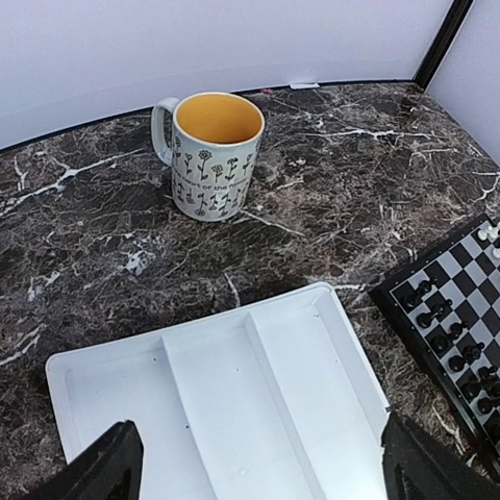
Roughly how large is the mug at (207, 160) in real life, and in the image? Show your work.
Actual size ~ 13.8 cm
Edge pixels: (207, 93), (207, 221)
Size in pixels = 221 - 93 = 128 px
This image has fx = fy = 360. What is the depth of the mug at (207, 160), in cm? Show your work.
Distance = focal length * actual size / size in pixels = 360 * 13.8 / 128 = 38.8 cm
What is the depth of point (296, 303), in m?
0.341
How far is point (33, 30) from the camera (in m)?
0.330
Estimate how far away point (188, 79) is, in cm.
52.1
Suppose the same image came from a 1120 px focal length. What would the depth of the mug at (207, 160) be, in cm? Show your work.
Distance = focal length * actual size / size in pixels = 1120 * 13.8 / 128 = 120.8 cm
